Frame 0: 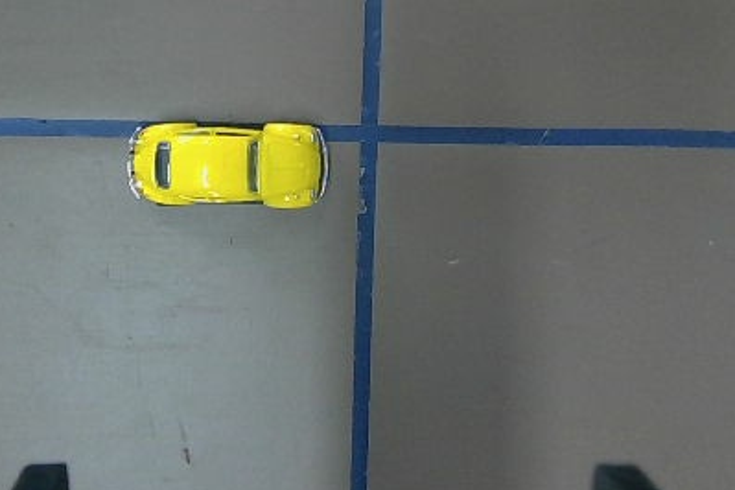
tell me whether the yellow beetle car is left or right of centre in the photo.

left

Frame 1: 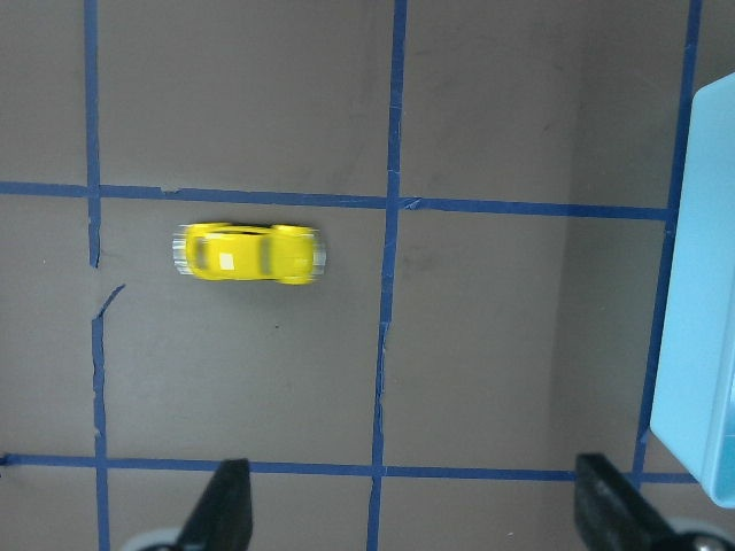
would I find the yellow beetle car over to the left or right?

left

